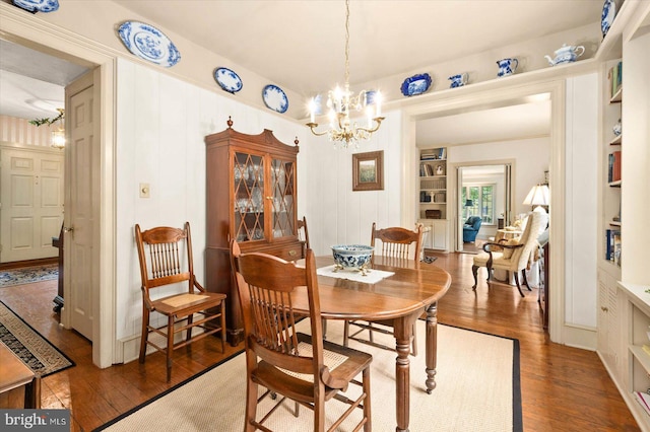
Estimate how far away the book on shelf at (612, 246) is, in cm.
216.6
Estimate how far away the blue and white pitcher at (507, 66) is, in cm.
274.0
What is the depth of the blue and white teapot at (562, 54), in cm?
245.1
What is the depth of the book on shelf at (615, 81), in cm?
215.6
